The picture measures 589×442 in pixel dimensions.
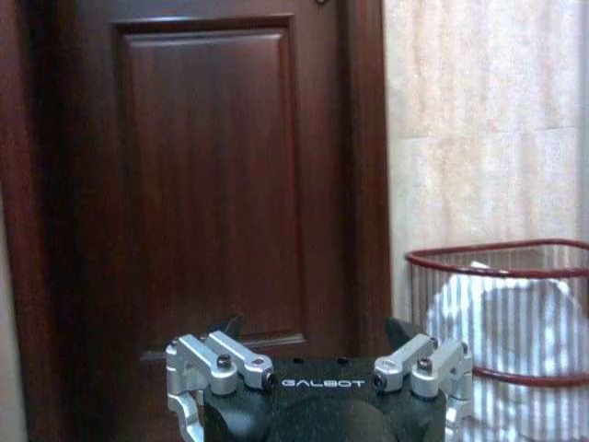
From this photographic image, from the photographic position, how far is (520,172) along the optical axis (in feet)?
2.44

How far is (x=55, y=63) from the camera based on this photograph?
69.0 centimetres

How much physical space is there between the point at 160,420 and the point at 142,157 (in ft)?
1.69

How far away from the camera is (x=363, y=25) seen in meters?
0.67

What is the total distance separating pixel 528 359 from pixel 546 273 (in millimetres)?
120

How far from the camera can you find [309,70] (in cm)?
77.6

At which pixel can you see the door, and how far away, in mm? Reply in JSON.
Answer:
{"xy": [212, 184], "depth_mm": 766}

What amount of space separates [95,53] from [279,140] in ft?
1.54

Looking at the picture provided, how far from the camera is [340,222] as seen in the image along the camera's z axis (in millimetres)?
791

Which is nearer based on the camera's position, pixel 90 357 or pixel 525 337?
pixel 525 337

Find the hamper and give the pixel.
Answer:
[502, 267]

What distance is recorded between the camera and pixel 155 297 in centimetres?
76.5

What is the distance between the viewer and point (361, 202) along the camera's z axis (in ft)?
2.28

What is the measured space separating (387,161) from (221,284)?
477mm

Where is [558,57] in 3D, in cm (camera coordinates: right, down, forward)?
(65.0, -31.2, 74.6)

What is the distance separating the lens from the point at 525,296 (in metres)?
0.52

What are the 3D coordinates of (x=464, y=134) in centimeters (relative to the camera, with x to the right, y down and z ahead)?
(40.4, -16.2, 72.7)

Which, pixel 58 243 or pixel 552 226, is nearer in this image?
pixel 58 243

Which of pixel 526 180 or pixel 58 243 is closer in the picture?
pixel 58 243
